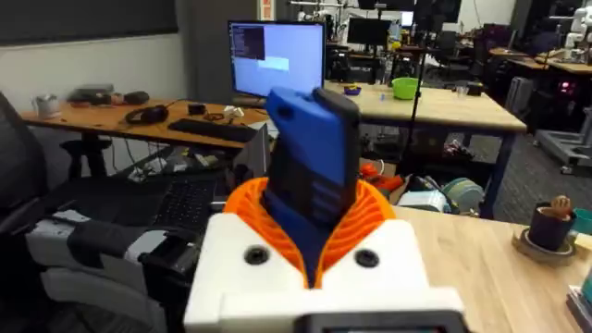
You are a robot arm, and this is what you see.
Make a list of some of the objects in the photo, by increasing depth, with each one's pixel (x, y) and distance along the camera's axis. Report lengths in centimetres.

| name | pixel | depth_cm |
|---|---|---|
| black office chair | [54, 245] | 41.3 |
| dark plant pot | [547, 232] | 71.2 |
| wooden coaster | [521, 241] | 75.2 |
| black keyboard | [186, 204] | 82.9 |
| black keyboard | [228, 132] | 149.2 |
| computer monitor | [265, 55] | 151.3 |
| black headphones | [158, 114] | 162.8 |
| metal mug | [46, 106] | 165.0 |
| green bowl | [402, 88] | 244.1 |
| computer monitor | [370, 31] | 470.6 |
| computer monitor | [407, 17] | 526.0 |
| black office chair | [448, 56] | 615.3 |

